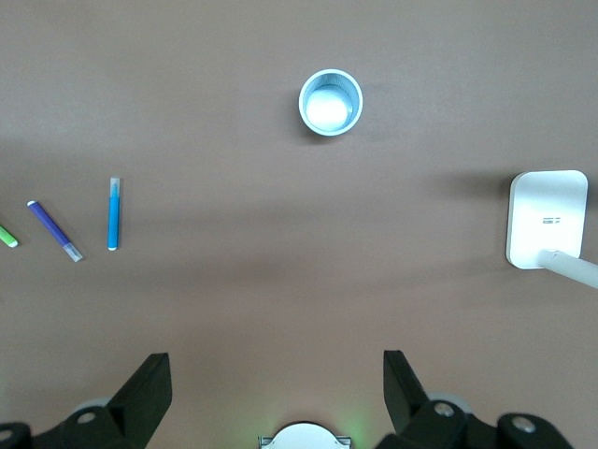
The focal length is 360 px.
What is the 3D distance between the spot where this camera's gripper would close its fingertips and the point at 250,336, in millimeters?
551

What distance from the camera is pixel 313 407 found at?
2.344 ft

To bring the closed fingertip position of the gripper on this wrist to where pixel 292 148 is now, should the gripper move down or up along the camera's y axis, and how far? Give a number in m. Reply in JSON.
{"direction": "up", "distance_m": 0.191}

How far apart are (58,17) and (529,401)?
1080 millimetres

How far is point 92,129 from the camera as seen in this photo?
616 millimetres

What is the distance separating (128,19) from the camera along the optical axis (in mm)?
577

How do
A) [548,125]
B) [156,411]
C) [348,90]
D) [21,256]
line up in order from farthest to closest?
[21,256] → [548,125] → [348,90] → [156,411]

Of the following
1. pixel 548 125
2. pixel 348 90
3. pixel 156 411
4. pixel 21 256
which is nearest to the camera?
pixel 156 411

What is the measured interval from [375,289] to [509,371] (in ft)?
1.01

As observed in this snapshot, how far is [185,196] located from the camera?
0.64m

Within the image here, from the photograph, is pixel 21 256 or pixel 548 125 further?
pixel 21 256

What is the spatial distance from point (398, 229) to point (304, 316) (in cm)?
23.5

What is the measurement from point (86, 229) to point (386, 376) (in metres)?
0.67

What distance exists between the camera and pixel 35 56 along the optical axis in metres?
0.59

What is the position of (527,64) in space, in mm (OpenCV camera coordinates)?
(361, -259, 572)

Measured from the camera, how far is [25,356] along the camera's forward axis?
28.12 inches

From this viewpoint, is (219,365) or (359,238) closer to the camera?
(359,238)

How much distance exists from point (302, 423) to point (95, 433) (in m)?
0.71

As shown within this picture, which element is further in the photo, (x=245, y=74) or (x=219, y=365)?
(x=219, y=365)

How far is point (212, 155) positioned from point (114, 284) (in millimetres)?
310

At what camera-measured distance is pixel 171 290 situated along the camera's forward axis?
67.3 centimetres

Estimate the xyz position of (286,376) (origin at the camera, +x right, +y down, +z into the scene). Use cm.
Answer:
(-2.9, 29.3, 70.2)

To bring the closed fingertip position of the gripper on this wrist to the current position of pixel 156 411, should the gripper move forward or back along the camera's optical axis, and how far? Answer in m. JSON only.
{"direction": "back", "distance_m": 0.029}

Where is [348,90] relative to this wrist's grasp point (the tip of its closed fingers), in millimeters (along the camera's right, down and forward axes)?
(82, -267, 386)

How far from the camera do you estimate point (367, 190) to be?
62.2 cm

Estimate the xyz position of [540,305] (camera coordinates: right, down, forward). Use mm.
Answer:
(436, 145, 653)

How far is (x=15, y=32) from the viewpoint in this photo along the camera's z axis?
1.920 ft
